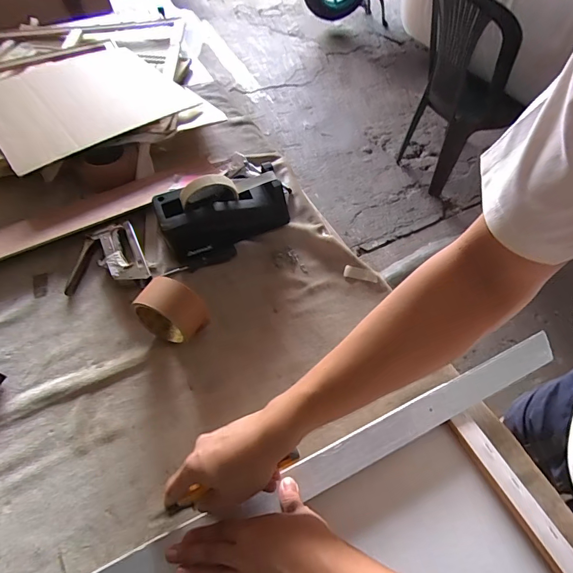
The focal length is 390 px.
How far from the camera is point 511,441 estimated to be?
1.595 ft

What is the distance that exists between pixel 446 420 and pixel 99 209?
63.0cm

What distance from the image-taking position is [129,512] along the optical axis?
436 millimetres

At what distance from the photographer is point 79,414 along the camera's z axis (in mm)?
500

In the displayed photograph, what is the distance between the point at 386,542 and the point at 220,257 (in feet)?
1.465

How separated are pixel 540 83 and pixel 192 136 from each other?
123.4 centimetres

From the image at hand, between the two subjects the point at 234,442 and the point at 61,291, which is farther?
the point at 61,291

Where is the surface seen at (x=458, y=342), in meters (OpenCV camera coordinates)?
(0.147, 0.048, 0.336)

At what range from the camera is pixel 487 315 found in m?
0.324

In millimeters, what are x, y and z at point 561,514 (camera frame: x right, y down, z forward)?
(309, 256, 442)

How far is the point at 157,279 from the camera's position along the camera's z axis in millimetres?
528

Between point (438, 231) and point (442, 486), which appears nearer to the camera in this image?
point (442, 486)

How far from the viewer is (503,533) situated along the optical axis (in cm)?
43.1

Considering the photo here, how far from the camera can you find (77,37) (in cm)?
115.2

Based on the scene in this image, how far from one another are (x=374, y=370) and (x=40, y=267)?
55.7cm

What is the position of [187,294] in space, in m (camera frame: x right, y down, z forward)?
(-0.133, 0.011, 0.532)

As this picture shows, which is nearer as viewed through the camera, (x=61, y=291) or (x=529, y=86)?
(x=61, y=291)

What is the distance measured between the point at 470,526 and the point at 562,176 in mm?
384

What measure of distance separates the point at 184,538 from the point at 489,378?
406 millimetres

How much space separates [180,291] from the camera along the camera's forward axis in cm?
52.7

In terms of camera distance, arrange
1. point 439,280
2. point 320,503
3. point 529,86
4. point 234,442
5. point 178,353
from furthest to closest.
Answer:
point 529,86, point 178,353, point 320,503, point 234,442, point 439,280

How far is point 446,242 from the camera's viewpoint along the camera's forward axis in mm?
1687

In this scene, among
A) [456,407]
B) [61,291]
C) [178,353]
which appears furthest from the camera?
[61,291]
